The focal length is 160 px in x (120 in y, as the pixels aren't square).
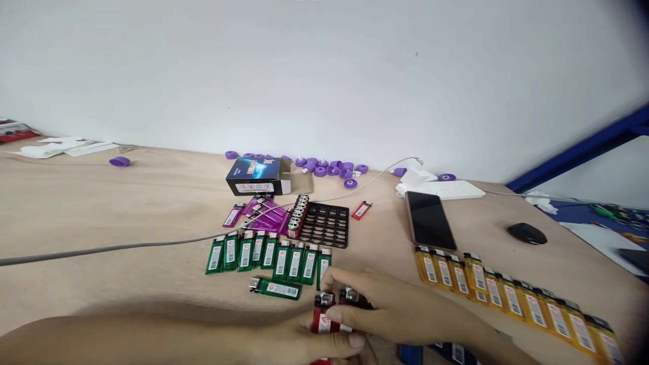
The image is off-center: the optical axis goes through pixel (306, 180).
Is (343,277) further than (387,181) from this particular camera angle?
No

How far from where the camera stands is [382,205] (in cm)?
40.6

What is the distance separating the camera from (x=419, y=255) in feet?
0.965

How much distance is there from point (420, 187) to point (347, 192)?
0.207 meters

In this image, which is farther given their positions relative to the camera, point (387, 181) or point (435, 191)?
point (387, 181)

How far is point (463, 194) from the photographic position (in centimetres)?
42.1

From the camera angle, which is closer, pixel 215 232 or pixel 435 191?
pixel 215 232

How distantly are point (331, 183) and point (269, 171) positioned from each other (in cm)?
19.1

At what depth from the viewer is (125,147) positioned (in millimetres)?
607

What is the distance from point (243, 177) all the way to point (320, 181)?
222mm

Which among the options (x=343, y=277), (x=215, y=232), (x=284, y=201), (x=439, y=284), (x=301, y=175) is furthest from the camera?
(x=301, y=175)

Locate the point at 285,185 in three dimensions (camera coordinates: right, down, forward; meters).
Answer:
(-0.053, 0.015, 0.390)

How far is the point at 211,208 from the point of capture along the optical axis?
0.375m

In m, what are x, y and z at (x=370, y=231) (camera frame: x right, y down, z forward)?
(0.137, 0.144, 0.338)

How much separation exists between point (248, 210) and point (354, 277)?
0.270 meters

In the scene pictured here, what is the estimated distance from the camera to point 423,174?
1.349 ft

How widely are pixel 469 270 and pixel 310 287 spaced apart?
27.5 cm

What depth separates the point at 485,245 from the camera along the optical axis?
32.1 cm

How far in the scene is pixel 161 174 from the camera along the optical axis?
1.562 ft

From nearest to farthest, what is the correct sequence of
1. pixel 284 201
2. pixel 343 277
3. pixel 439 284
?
pixel 343 277 < pixel 439 284 < pixel 284 201

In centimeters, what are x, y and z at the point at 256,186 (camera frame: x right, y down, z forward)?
(-12.5, 1.8, 38.8)

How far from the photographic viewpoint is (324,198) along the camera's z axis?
0.408 metres

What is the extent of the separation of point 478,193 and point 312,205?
47.4 cm
